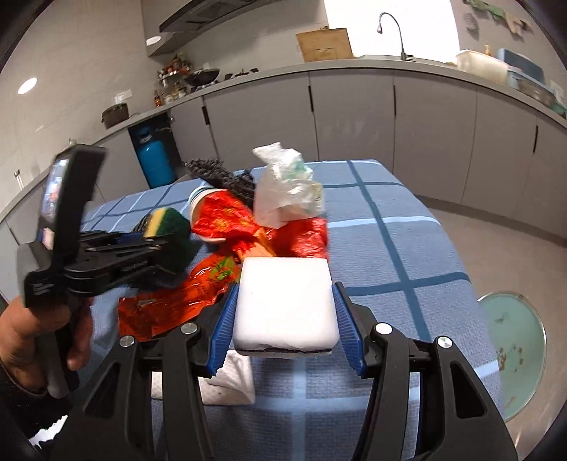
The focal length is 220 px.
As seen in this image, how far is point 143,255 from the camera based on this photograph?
0.461 ft

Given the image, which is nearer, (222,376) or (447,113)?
(222,376)

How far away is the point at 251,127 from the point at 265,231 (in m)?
1.257

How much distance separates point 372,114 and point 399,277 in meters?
0.985

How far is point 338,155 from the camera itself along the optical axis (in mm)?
1129

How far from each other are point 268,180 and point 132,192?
1.712 m

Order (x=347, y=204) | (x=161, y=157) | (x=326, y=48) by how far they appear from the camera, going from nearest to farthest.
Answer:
(x=347, y=204) < (x=326, y=48) < (x=161, y=157)

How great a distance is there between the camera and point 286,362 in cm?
15.1

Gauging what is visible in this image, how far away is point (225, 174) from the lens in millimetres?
253

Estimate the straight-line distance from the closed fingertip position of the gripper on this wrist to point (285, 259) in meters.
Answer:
0.021

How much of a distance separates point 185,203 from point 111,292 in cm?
22.0

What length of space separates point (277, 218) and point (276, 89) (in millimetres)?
1149

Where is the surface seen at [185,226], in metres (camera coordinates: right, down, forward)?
(-0.121, -0.009, 0.251)

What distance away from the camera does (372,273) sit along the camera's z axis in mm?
207

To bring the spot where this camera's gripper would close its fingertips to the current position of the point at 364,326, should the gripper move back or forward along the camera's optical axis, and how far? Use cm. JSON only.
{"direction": "back", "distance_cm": 5.2}

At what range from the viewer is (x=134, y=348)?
5.6 centimetres

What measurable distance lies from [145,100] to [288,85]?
5.541ft

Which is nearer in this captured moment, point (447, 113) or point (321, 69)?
point (447, 113)

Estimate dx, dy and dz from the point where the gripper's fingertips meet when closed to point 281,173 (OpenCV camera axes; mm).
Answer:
(-3, -82, 31)

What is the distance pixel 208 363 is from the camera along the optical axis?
6.0 centimetres

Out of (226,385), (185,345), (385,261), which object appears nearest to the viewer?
(185,345)

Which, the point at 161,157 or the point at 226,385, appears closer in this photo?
the point at 226,385

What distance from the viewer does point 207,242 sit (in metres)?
0.289

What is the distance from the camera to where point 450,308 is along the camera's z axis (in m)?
0.150

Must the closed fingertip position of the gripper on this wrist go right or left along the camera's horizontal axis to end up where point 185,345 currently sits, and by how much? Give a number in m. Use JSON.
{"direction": "left", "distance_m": 0.035}

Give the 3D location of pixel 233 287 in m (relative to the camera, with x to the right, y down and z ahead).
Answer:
(-0.026, 0.028, 0.110)

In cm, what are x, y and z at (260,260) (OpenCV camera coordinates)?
(-1.4, 1.6, 13.3)
